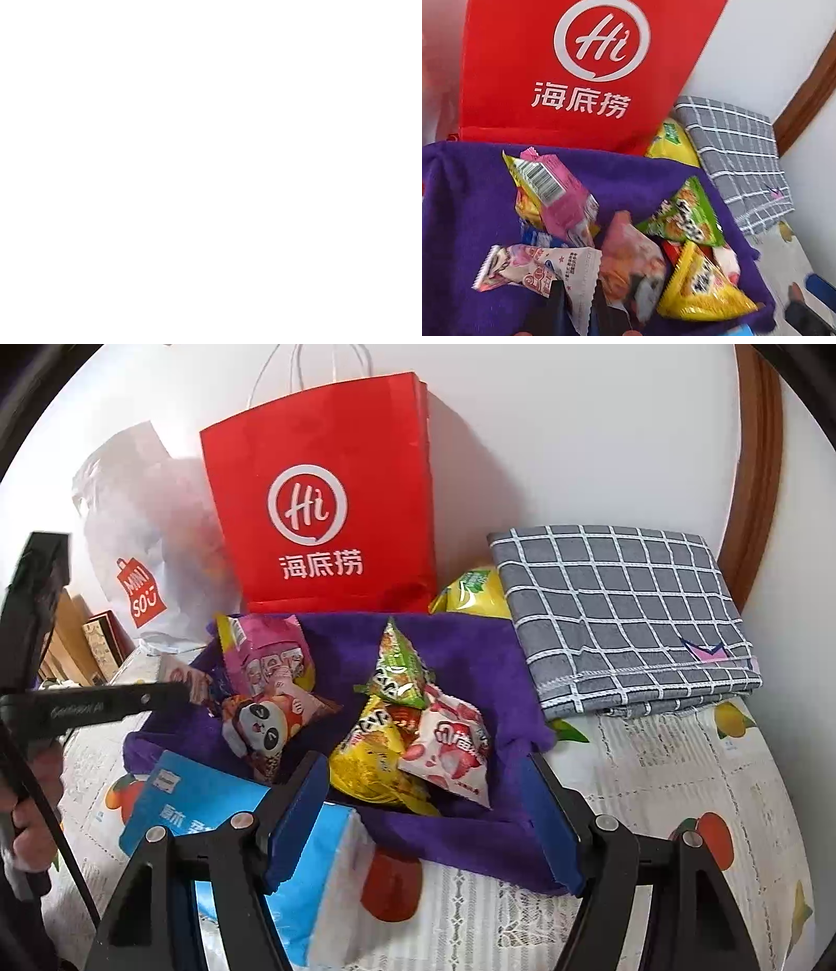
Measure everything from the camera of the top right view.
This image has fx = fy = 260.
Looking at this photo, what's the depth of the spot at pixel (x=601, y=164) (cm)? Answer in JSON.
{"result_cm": 28.1}
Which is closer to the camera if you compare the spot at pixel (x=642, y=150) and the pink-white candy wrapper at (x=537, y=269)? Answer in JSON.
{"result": "pink-white candy wrapper at (x=537, y=269)"}
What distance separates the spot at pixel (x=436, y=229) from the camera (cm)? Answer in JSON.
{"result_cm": 14.4}
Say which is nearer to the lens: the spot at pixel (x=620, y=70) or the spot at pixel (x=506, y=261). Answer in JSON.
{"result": "spot at pixel (x=506, y=261)"}
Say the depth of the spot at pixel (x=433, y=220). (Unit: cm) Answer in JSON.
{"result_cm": 14.3}
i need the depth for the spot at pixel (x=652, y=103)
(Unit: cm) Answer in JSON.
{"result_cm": 27.6}
